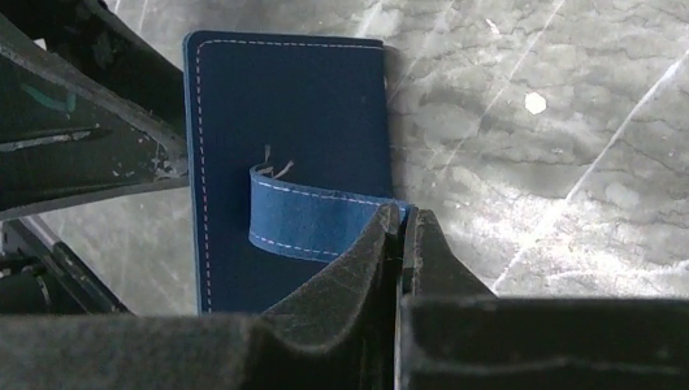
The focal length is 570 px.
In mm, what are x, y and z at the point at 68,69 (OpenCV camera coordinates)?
(-91, -42, 201)

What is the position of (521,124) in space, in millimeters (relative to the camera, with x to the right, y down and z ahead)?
(59, -23, 180)

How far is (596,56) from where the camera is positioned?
15.8cm

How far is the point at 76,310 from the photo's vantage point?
17.66 inches

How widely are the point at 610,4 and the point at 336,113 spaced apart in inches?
3.88

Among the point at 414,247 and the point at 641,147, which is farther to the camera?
the point at 641,147

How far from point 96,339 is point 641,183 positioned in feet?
0.515

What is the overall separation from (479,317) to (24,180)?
214 millimetres

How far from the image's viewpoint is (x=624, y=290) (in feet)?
0.540

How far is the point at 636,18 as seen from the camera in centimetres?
14.8

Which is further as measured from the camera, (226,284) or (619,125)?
(226,284)

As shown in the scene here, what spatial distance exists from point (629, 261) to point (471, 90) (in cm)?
7.7

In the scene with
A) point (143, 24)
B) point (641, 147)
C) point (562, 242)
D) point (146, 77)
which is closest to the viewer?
point (641, 147)

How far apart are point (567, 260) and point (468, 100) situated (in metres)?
0.064

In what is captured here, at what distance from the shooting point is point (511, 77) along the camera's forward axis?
180mm

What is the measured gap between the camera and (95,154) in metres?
0.212

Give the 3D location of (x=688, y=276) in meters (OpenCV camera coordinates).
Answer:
(0.098, 0.024, 0.150)

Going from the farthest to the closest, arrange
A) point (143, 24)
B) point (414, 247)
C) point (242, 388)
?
1. point (143, 24)
2. point (414, 247)
3. point (242, 388)

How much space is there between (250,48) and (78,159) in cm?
7.8

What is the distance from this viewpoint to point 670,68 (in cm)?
14.4

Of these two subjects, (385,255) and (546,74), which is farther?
(546,74)

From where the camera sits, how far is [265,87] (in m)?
0.184

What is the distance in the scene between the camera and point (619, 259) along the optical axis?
16.4cm
